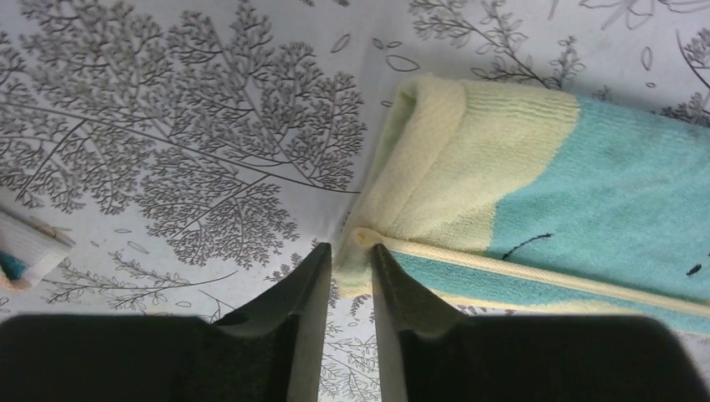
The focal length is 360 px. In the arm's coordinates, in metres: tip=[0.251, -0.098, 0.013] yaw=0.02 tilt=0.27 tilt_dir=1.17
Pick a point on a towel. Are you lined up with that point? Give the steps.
Towel: at (533, 203)
Where the gripper would land: (349, 247)
Offset right in the image ~ 0.076 m
Offset up in the image ~ 0.015 m
Image right, in the arm's axes = (cos(yaw), sin(yaw)) = (cos(0.02), sin(0.02)) = (1.000, 0.020)
Image up, in the arm's axes = (-sin(yaw), cos(yaw)) = (-0.020, 1.000)
Move = offset right * image right + offset up * image up = 0.076 * (1.000, 0.020) + 0.015 * (-0.020, 1.000) = (0.076, 0.017) m
Target = tip + move = (0.251, -0.098) + (0.076, 0.017) = (0.327, -0.081) m
Length of the move = sqrt(0.076**2 + 0.017**2) = 0.078 m
Lined up (within 0.02 m)? 0.078 >= 0.02, so no
